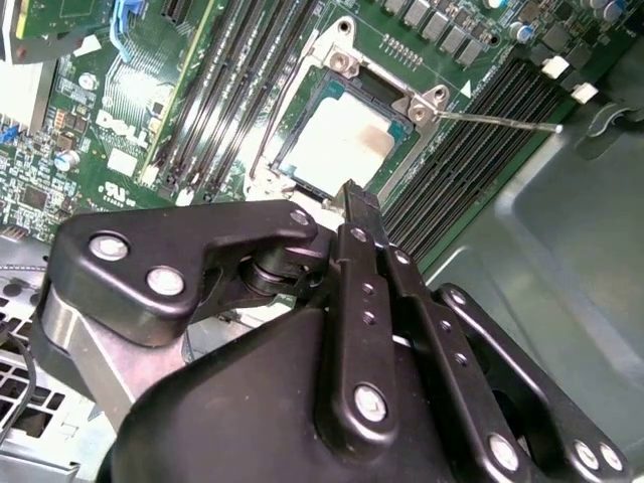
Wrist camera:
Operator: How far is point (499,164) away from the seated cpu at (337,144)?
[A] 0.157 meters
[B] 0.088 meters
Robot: [B]
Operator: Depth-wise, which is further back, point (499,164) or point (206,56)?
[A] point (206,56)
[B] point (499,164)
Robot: [B]
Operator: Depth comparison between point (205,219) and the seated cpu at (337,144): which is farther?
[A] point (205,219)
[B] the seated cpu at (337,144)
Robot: [B]
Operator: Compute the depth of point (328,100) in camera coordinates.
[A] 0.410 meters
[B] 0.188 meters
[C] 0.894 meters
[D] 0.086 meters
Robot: [B]
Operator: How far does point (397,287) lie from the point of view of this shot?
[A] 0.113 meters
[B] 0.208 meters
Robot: [A]
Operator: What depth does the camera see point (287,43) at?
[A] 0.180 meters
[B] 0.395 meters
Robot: [A]
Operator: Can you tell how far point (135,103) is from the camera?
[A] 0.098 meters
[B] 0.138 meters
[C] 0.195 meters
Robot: [C]
